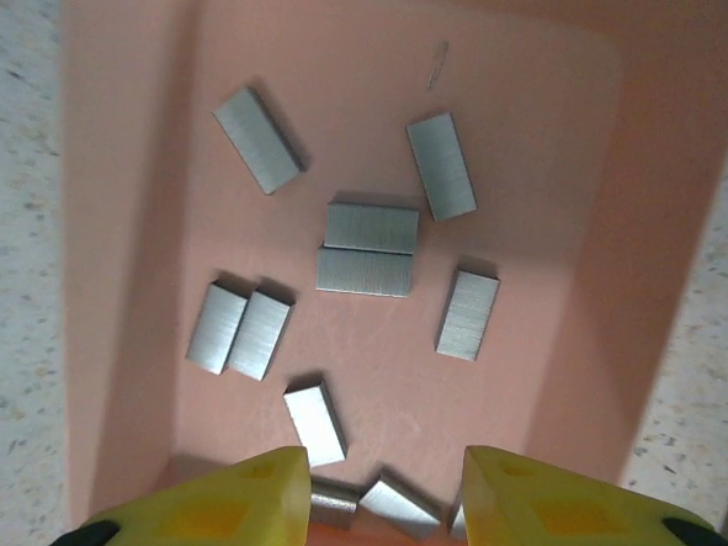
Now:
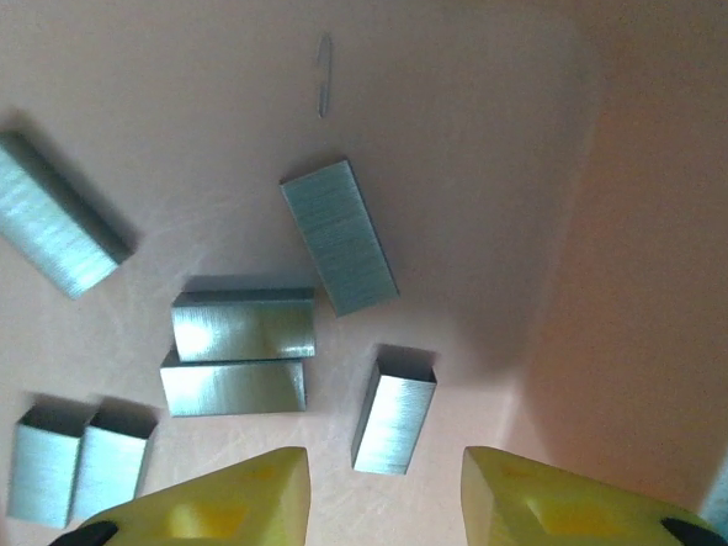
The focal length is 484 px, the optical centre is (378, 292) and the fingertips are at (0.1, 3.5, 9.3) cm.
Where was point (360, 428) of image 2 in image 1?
[442, 318]
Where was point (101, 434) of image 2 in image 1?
[262, 298]
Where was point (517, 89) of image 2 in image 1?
[567, 74]
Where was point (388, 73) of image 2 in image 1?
[481, 63]
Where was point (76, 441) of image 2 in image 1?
[245, 302]
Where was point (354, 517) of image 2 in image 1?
[433, 396]
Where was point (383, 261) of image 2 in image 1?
[468, 184]
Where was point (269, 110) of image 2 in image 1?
[403, 82]
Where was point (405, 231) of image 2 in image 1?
[485, 165]
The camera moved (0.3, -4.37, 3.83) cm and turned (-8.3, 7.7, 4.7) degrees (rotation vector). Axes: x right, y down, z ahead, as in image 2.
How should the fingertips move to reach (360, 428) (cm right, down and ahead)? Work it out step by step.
Match in image 1: (442, 318)
Lens distortion: small
Corrected for the turn = (442, 318) rotated by (8.3, -7.7, -4.7) degrees = (376, 245)
Disparity in y = 245 - 428 = -183 px
Pixels from centre = 245 - 292 = -47 px
Depth = (focal length · move down - pixels from centre · move ahead) / disparity = (484 · (-4.37) - (-47) · 3.83) / (-183) = (-2115.08 - (-180.01)) / (-183) = -1935.07 / (-183) = 10.6 cm
Right of the camera = (x - centre x) · depth / focal length = (360 - 378) · 10.6 / 484 = -0.4 cm
Down from the camera = (y - centre y) · depth / focal length = (428 - 292) · 10.6 / 484 = 3.0 cm
Offset = (right, down, depth) - fingertips = (-0.4, 3.0, 10.6) - (0.1, 3.5, 9.3) = (-0.5, -0.5, 1.3) cm
Between the fingers? maybe
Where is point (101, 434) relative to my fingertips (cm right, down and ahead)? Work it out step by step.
Match in image 1: (262, 298)
Lens distortion: small
Corrected for the turn = (262, 298) rotated by (8.3, -7.7, -4.7) degrees = (187, 239)
Disparity in y = 239 - 434 = -195 px
Pixels from centre = 239 - 292 = -53 px
Depth = (focal length · move down - pixels from centre · move ahead) / disparity = (484 · (-4.37) - (-53) · 3.83) / (-195) = (-2115.08 - (-202.99)) / (-195) = -1912.09 / (-195) = 9.8 cm
Right of the camera = (x - centre x) · depth / focal length = (101 - 378) · 9.8 / 484 = -5.6 cm
Down from the camera = (y - centre y) · depth / focal length = (434 - 292) · 9.8 / 484 = 2.9 cm
Offset = (right, down, depth) - fingertips = (-5.6, 2.9, 9.8) - (0.1, 3.5, 9.3) = (-5.7, -0.6, 0.5) cm
Between the fingers? no
